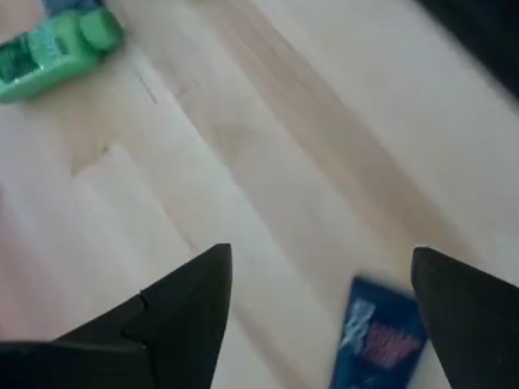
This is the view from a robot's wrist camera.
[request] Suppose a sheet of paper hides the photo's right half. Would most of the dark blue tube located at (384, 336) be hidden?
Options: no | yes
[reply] yes
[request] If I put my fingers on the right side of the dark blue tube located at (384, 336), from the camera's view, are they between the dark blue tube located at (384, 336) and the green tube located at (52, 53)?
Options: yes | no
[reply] no
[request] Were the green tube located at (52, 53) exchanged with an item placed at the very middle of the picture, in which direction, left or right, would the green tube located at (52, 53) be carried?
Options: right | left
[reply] right
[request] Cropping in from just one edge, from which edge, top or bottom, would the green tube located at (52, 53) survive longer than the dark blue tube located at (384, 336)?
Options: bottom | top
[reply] bottom
